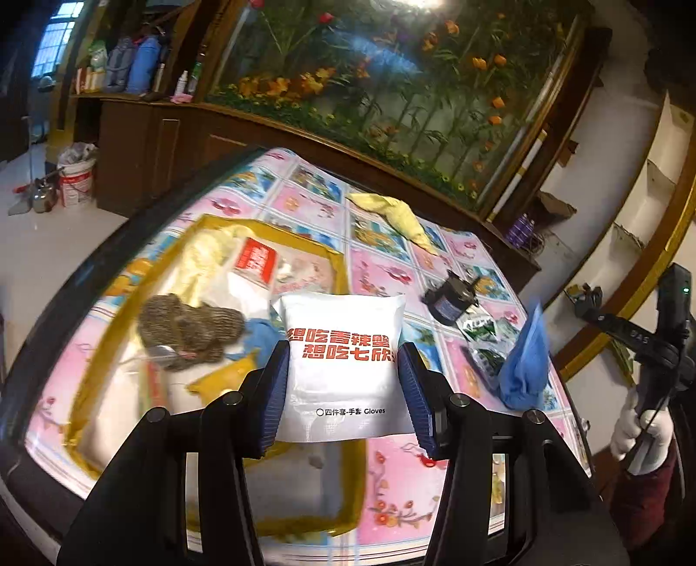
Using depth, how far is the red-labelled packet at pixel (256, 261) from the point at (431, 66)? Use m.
Close to 1.456 meters.
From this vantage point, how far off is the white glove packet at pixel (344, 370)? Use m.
About 0.113 meters from the camera.
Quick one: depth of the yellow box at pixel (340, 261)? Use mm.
It's roughly 329 millimeters from the lens.
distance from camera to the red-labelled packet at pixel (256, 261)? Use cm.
26.0 centimeters, roughly.
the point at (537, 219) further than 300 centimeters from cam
No.
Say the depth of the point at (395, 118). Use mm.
It's 1230 millimeters away.
